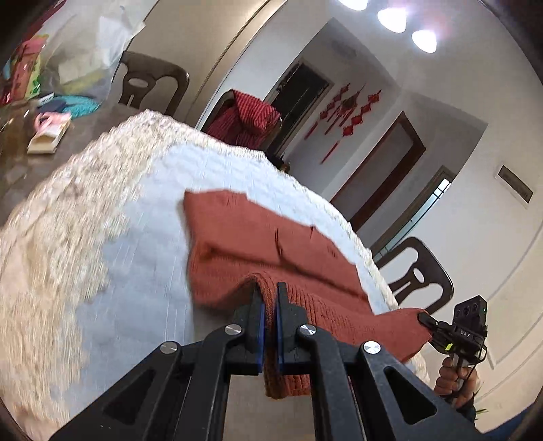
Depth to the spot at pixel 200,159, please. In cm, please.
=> 42.1 centimetres.
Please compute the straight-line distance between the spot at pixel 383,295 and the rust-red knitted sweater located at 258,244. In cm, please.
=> 39.6 centimetres.
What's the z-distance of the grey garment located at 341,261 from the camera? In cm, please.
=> This photo doesn't show any grey garment.
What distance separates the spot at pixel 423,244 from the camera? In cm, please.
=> 78.0 centimetres.
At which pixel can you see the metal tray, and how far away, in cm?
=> I can't answer that: there isn't a metal tray in the photo.
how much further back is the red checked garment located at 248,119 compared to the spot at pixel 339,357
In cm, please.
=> 89.1 centimetres.
